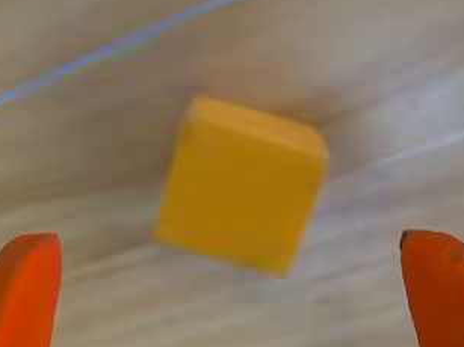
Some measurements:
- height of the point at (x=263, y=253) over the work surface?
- Roughly 4.0cm
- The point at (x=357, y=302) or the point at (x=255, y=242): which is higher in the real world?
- The point at (x=255, y=242)
